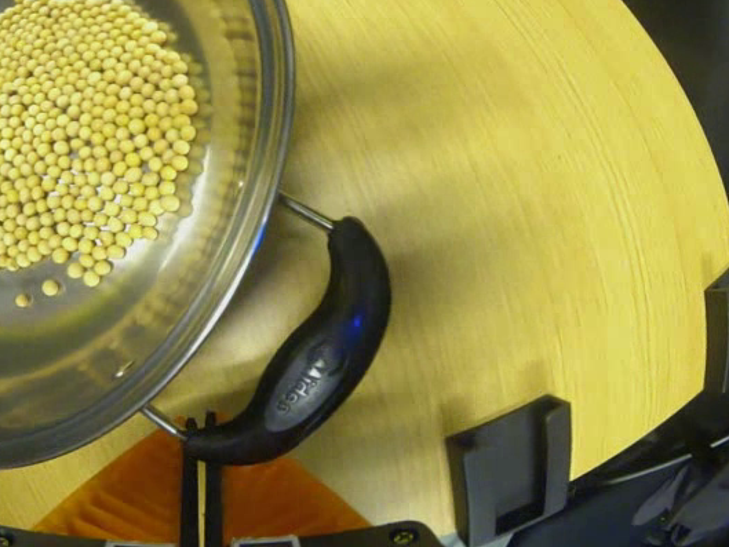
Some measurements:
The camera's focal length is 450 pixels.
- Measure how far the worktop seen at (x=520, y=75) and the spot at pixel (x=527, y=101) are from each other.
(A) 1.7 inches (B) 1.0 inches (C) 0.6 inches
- C
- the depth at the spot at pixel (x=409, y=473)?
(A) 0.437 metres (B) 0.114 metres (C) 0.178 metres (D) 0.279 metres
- C
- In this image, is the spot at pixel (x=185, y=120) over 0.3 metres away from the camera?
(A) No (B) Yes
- A
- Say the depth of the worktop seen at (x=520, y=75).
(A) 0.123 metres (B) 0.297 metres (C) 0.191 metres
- C
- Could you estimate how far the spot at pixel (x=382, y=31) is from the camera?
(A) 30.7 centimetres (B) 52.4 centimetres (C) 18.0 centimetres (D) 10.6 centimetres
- C
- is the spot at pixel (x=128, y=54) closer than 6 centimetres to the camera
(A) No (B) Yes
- A
